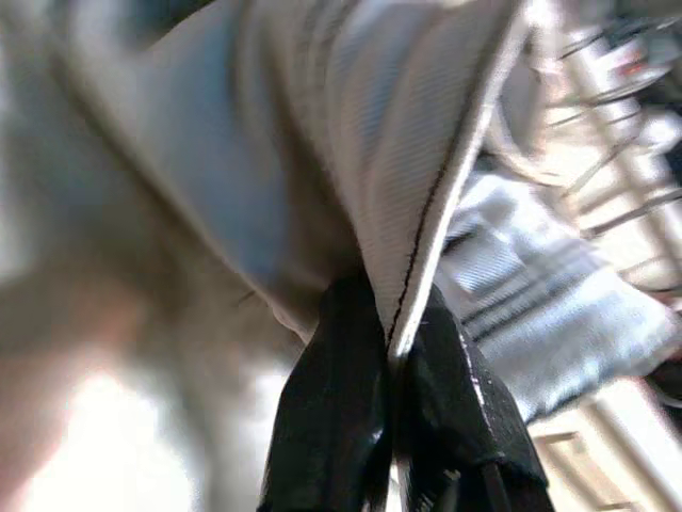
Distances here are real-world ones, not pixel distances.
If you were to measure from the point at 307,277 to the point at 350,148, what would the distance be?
0.030m

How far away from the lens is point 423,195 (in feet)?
0.197

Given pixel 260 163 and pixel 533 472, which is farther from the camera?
pixel 260 163

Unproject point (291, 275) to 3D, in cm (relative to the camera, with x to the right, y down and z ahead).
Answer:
(-1.1, 0.4, 8.9)

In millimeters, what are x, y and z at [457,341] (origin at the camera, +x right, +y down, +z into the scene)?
(16, 13, 63)

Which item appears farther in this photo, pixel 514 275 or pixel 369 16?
pixel 514 275

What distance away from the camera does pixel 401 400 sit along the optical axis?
0.211ft

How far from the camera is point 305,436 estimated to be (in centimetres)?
5.7

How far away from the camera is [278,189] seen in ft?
0.279

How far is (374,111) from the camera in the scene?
0.214 feet

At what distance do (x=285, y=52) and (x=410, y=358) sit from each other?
0.194 ft

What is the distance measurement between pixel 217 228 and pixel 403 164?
0.045 metres

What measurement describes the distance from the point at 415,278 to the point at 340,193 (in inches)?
0.92

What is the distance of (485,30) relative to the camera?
0.057 m

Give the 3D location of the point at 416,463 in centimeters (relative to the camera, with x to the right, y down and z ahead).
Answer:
(1.0, 2.9, 6.1)

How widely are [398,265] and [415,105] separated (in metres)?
0.023

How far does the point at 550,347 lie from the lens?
8.9cm

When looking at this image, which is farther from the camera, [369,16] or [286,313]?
[286,313]

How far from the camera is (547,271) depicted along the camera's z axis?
0.316 feet

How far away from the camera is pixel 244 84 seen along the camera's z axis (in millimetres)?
84

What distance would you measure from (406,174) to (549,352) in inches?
2.10
